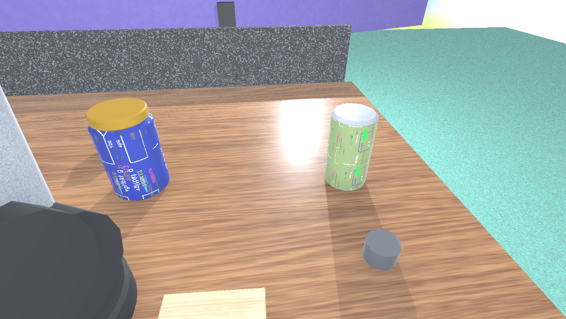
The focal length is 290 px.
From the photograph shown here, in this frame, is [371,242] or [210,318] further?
[371,242]

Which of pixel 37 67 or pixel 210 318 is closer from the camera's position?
pixel 210 318

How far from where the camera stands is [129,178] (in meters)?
0.41

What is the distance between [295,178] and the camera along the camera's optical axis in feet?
1.58

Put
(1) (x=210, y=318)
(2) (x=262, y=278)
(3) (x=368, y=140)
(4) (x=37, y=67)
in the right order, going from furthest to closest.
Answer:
(4) (x=37, y=67), (3) (x=368, y=140), (2) (x=262, y=278), (1) (x=210, y=318)

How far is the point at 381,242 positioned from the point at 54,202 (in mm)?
329

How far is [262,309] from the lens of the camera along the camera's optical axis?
260mm

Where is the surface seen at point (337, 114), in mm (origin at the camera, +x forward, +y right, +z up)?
(406, 76, 63)

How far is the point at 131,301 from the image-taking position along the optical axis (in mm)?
295

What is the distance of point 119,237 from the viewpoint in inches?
10.67

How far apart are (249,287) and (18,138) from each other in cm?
24.7

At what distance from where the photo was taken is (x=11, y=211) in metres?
0.18

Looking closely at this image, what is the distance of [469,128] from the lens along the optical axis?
206.9 centimetres

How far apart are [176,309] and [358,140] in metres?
0.29

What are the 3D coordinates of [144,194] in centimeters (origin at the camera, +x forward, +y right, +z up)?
(42.9, -20.4, -5.2)

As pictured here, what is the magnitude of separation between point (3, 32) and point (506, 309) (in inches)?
46.21

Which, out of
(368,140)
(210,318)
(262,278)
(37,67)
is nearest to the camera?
(210,318)

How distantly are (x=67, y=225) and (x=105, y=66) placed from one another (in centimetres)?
78.4

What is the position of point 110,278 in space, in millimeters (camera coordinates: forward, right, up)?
(269, -159, -110)

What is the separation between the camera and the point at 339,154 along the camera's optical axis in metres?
0.42

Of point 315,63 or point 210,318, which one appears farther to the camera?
point 315,63

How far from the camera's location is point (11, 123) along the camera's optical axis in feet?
0.64

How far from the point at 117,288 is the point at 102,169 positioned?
0.28 m
